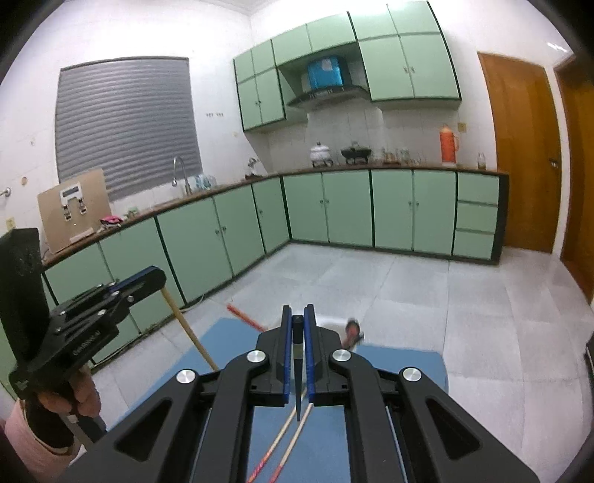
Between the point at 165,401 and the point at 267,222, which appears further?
the point at 267,222

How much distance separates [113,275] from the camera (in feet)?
3.629

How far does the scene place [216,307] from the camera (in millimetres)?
1630

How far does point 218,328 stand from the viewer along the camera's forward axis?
1.963 feet

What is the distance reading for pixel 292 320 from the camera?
116mm

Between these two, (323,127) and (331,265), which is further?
(323,127)

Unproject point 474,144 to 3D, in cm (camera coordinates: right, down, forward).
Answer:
(176.5, -107.9, 155.5)

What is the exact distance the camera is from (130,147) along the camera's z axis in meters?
1.460

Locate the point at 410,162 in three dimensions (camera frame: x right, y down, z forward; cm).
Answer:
(100.3, -80.7, 172.6)

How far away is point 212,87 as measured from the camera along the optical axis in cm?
199.5

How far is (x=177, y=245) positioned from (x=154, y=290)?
1523 mm

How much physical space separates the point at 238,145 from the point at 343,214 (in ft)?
5.042

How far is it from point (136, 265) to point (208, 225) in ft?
2.128

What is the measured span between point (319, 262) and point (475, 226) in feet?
4.729

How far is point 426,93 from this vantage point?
4.281 ft

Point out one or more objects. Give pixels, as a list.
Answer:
- dark chopstick (298, 375)

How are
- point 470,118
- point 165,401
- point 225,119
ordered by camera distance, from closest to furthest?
1. point 165,401
2. point 470,118
3. point 225,119

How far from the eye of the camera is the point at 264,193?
7.217ft
